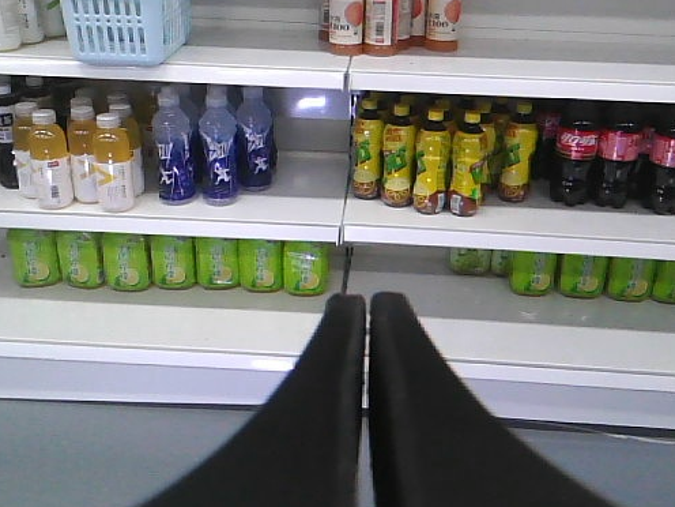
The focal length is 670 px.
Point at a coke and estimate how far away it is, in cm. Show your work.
Pixel: (576, 149)
Edge pixels: (556, 150), (595, 155)
Span in the image = sqrt((595 - 556)^2 + (155 - 150)^2) = 39 px
Physical span ≈ 7.5 cm
Distance from the camera = focal length * physical span / span in the image = 670 * 7.5 / 39 = 128.8 cm
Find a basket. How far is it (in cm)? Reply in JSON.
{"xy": [125, 4], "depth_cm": 108.7}
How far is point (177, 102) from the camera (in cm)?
128.0
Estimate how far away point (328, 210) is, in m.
1.18
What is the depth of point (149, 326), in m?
1.39
